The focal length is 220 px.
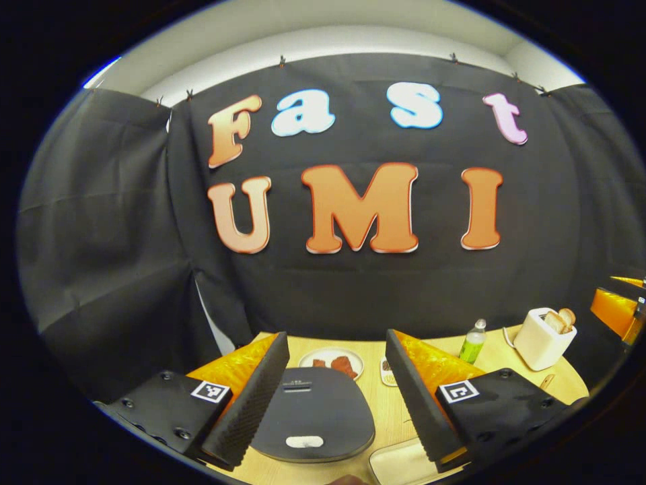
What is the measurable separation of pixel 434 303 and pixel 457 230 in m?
0.286

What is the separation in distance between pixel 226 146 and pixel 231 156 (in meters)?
0.072

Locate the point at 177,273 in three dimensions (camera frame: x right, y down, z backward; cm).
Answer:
(-71.5, 17.1, -87.3)

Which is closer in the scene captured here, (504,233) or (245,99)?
(504,233)

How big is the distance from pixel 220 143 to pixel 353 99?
1.940ft

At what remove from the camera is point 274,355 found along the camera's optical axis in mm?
115

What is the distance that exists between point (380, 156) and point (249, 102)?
0.636 metres

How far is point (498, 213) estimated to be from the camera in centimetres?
51.4

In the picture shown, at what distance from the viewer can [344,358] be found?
0.596 meters

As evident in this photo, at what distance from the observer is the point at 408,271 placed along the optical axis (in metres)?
0.657

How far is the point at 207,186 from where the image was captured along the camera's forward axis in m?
0.844

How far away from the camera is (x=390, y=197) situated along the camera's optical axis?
2.062 feet

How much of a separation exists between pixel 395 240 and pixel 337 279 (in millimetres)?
252

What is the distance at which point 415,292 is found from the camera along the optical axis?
653mm

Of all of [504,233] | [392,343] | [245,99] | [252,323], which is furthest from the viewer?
[252,323]

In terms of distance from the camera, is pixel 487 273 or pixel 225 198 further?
pixel 225 198

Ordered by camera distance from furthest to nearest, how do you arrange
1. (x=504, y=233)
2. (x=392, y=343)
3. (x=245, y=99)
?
1. (x=245, y=99)
2. (x=504, y=233)
3. (x=392, y=343)

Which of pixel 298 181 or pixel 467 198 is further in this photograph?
pixel 298 181

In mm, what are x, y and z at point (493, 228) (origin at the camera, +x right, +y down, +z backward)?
(536, -51, -521)

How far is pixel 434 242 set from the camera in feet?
2.010

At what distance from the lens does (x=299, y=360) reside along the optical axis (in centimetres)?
61.4

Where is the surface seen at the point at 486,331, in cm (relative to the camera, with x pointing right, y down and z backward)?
(59.3, 37.0, -55.1)

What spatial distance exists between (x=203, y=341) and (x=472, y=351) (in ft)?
4.135
